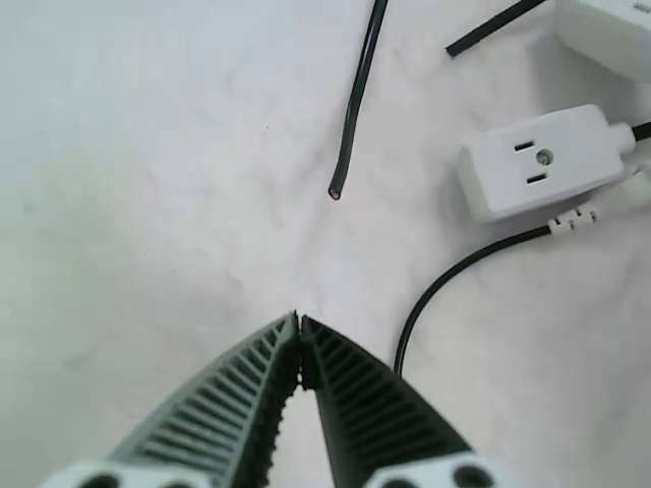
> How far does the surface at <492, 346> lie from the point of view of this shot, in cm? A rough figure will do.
17 centimeters.
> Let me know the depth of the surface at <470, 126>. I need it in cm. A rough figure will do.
18 centimeters.
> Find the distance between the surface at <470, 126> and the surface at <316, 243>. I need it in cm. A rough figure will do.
8 centimeters.
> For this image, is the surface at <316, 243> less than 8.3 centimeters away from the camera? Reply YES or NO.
NO.
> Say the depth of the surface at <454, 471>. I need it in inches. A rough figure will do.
3 inches.
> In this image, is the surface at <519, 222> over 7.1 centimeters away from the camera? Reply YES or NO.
YES.
